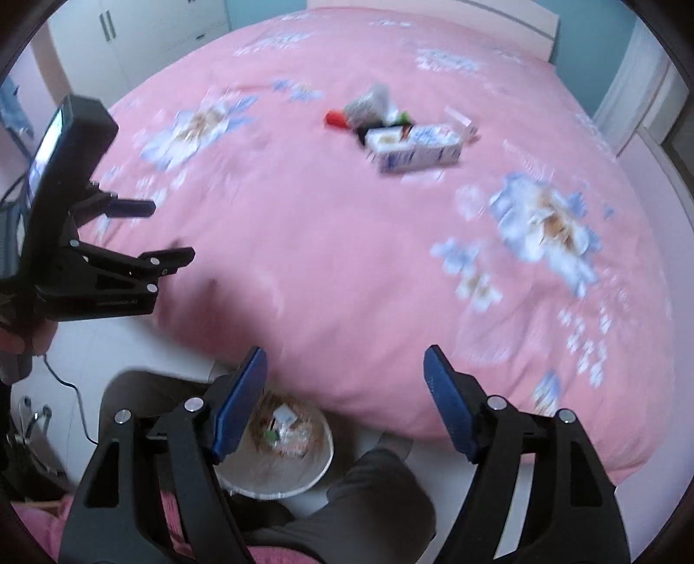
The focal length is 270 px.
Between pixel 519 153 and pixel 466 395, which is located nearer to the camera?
pixel 466 395

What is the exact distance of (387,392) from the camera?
0.201 m

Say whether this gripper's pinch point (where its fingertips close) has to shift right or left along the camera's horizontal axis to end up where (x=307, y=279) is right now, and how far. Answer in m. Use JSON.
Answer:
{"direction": "left", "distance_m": 0.031}

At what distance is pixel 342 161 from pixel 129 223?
30.4cm

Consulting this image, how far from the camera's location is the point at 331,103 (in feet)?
1.266

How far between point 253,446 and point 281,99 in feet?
2.569

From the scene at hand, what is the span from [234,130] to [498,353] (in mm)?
462

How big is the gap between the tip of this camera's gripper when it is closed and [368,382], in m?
0.086

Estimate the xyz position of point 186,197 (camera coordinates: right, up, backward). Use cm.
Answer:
(-19.5, 10.8, -27.7)

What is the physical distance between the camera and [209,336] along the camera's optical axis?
224mm

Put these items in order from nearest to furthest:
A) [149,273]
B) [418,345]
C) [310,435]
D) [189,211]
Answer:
[149,273] → [418,345] → [189,211] → [310,435]

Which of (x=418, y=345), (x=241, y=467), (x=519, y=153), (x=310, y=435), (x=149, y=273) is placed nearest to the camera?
(x=149, y=273)

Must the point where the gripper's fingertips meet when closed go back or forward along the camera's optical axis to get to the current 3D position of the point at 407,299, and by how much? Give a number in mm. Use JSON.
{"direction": "forward", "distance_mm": 86}

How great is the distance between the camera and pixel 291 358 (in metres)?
0.211

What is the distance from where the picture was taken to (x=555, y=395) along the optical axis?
0.618 ft

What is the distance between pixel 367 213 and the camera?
0.267m

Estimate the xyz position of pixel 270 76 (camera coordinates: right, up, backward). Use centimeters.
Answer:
(-16.4, 46.8, -44.7)

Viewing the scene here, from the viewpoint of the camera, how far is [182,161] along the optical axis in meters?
0.324

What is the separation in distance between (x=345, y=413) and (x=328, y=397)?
2.8cm

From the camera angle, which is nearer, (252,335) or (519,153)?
(252,335)

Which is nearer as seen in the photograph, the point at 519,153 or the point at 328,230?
the point at 328,230

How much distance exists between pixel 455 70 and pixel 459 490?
1218mm

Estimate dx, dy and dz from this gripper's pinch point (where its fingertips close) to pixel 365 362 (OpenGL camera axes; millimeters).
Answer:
(16, -25, -74)

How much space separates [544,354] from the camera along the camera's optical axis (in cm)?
20.3

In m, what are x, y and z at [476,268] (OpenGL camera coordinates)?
(0.127, 0.015, -0.233)

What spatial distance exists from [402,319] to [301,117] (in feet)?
1.160

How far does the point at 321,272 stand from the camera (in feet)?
0.735
